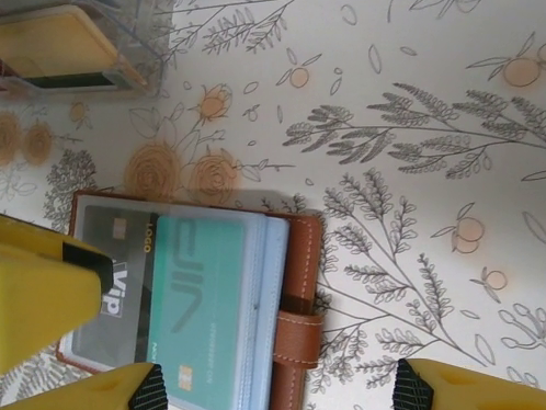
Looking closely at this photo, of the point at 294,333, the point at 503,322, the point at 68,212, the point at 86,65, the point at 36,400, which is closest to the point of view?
the point at 36,400

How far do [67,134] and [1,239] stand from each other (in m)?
0.12

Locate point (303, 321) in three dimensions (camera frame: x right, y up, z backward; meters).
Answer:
(0.012, -0.048, -0.173)

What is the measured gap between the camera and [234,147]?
212 millimetres

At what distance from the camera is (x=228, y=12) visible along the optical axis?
21.9 cm

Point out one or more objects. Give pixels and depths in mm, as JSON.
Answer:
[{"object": "yellow card", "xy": [47, 42], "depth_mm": 215}, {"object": "teal credit card", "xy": [196, 296], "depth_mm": 203}, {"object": "tray", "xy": [141, 59], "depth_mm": 225}, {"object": "dark card marked VIP", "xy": [129, 311], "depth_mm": 223}, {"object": "brown card holder", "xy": [302, 285], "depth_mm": 179}]

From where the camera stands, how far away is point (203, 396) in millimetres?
195

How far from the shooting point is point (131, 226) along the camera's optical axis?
0.747 ft

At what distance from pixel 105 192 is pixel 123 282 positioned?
0.181 feet

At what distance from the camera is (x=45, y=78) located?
0.25m

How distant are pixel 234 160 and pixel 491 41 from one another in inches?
4.73

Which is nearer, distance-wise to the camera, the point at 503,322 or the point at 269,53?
the point at 503,322

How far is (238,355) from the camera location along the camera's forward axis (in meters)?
0.19

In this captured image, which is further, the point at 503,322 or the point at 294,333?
the point at 294,333

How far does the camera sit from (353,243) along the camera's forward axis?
18.0 centimetres

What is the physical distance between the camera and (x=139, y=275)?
0.22m

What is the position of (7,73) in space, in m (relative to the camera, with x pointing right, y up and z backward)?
(-0.159, 0.078, -0.256)

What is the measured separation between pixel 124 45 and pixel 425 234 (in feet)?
0.55
